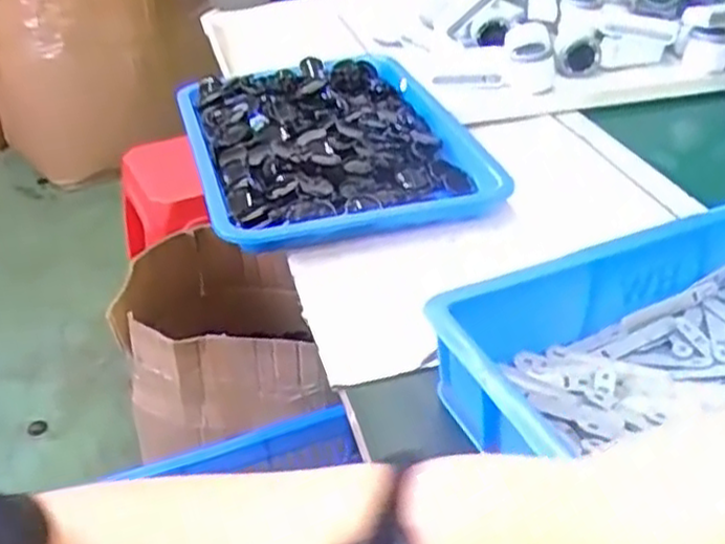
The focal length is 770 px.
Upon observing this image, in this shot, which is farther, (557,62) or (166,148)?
(166,148)

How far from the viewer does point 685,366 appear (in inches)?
23.48

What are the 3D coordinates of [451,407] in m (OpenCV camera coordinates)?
(0.070, 0.106, 0.604)

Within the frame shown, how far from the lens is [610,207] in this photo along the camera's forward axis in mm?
1169

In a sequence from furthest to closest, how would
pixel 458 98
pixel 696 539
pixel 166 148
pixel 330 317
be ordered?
pixel 166 148 > pixel 458 98 > pixel 330 317 > pixel 696 539

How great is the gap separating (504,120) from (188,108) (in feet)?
1.471

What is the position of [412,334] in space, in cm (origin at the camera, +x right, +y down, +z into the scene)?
(6.4, 8.1, 99.6)

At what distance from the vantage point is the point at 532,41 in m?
1.067

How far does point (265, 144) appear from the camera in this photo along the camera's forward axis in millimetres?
915

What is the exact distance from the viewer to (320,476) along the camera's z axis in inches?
14.10

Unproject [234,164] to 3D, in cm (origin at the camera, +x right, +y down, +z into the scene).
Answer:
(-14.9, -12.5, 89.0)

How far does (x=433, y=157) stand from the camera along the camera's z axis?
936 mm

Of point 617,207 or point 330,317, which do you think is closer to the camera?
point 330,317

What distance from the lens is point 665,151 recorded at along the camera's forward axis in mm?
1184

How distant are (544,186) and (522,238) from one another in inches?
3.65

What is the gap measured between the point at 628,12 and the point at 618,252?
633mm

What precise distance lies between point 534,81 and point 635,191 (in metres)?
0.250

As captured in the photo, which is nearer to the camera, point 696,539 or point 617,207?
point 696,539

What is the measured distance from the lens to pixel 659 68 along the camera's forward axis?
1.091m

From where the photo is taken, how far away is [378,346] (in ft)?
3.279

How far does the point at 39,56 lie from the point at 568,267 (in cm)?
218.9

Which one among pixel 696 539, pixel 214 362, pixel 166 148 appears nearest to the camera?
pixel 696 539

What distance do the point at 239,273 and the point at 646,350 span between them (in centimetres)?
90.1
